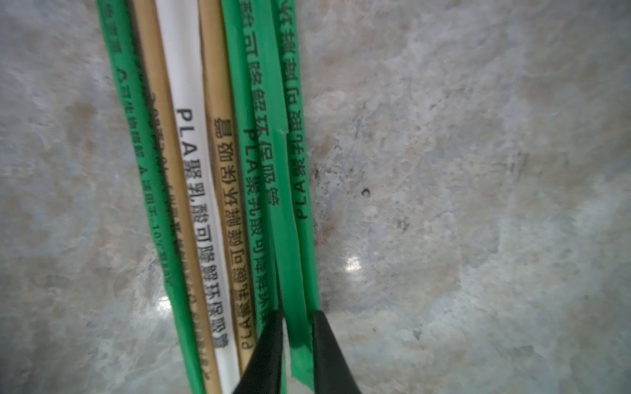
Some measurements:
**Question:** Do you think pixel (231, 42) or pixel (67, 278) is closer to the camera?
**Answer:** pixel (231, 42)

